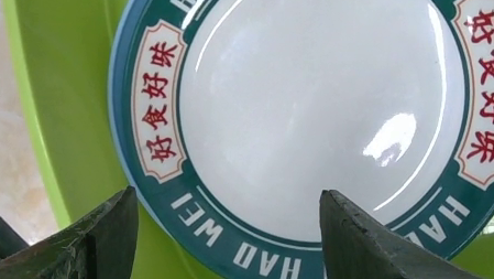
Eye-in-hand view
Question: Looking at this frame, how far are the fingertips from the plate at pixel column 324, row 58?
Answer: roughly 12.2 centimetres

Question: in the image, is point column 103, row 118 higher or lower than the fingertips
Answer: higher

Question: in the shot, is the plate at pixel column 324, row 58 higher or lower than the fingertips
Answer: higher

